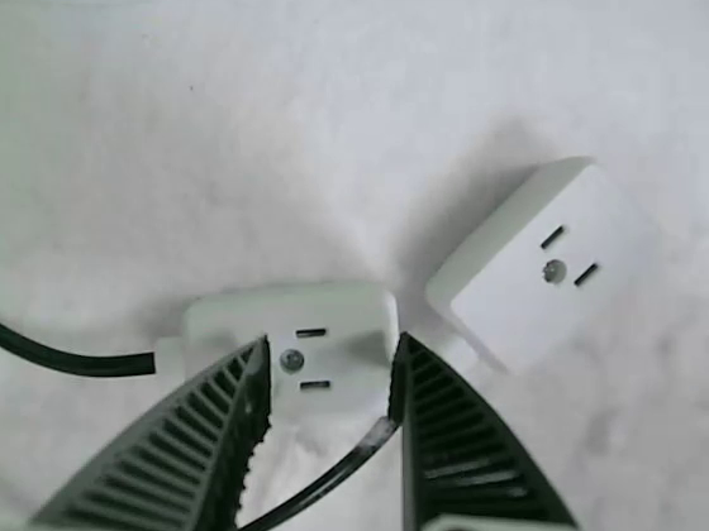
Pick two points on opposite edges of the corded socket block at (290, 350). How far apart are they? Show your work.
Physical size: about 2.8 cm
Opposite edges: (286, 287), (295, 416)
Size in the image = sqrt((295 - 286)^2 + (416 - 287)^2) = 129 px
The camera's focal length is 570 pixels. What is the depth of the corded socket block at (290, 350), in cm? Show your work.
Distance = focal length * physical size / size in the image = 570 * 2.8 / 129 = 12.4 cm
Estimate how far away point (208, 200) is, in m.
0.14
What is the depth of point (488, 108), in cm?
13.8
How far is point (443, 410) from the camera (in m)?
0.10
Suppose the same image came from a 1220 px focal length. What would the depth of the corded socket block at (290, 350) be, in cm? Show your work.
Distance = focal length * physical size / size in the image = 1220 * 2.8 / 129 = 26.5 cm
